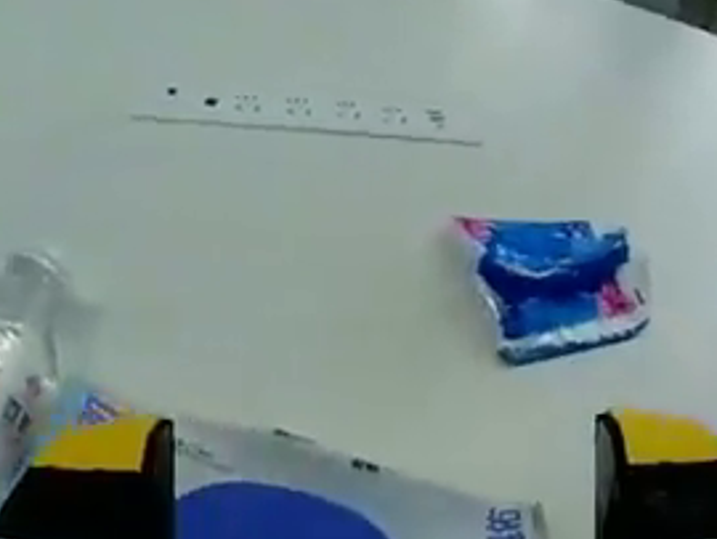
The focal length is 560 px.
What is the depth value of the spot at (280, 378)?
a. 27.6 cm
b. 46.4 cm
a
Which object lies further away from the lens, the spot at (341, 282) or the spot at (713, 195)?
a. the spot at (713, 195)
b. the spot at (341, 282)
a
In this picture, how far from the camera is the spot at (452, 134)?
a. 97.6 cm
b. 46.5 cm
b
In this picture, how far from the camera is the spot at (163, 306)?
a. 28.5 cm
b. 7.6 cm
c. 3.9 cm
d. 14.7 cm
a
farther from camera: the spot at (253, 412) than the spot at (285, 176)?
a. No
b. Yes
a
